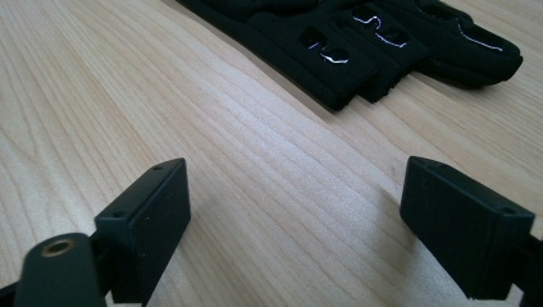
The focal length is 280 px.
true distance the spot at pixel 297,205 to the spot at pixel 432,193 = 0.046 m
true distance the spot at pixel 315,21 to the spot at pixel 332,291 = 0.117 m
true distance the spot at pixel 149,161 to the spot at pixel 270,83 = 0.065 m
distant one of the spot at pixel 149,161, the spot at pixel 432,193 = The spot at pixel 149,161
the spot at pixel 328,273 depth value = 0.094 m
the spot at pixel 270,83 compared to the spot at pixel 332,291, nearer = The spot at pixel 332,291
the spot at pixel 297,205 vs the spot at pixel 315,21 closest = The spot at pixel 297,205
